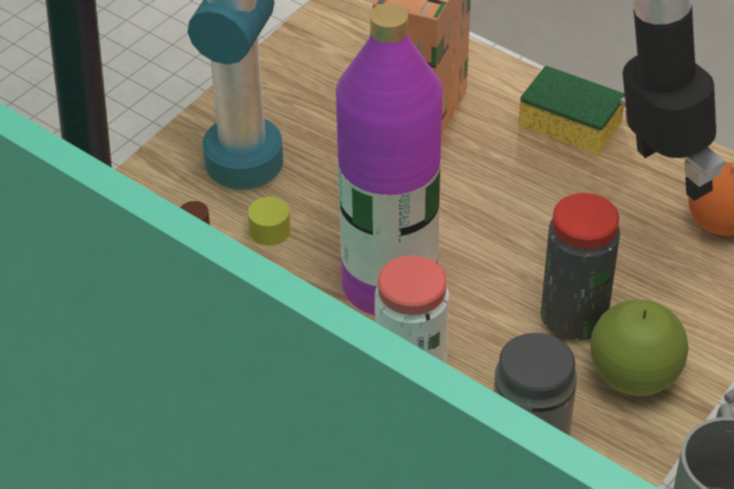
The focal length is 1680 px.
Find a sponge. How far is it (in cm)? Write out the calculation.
Position in the image: (571, 109)
Opposite edges: (525, 92), (618, 126)
Span in the image = sqrt((618 - 525)^2 + (126 - 92)^2) = 99 px
Physical span: about 9.9 cm
Depth = focal length * physical span / span in the image = 1680 * 9.9 / 99 = 168.0 cm
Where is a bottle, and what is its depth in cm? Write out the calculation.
Position in the image: (387, 155)
Opposite edges: (338, 159), (440, 159)
Span in the image = 440 - 338 = 102 px
Physical span: about 8.6 cm
Depth = focal length * physical span / span in the image = 1680 * 8.6 / 102 = 141.6 cm
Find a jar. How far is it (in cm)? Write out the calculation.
Position in the image: (414, 303)
Opposite edges: (376, 307), (448, 310)
Span in the image = sqrt((448 - 376)^2 + (310 - 307)^2) = 72 px
Physical span: about 6.1 cm
Depth = focal length * physical span / span in the image = 1680 * 6.1 / 72 = 142.3 cm
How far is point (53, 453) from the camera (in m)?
1.27
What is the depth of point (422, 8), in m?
1.56
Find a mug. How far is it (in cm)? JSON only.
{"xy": [708, 454], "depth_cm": 134.4}
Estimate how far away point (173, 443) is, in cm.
111.9
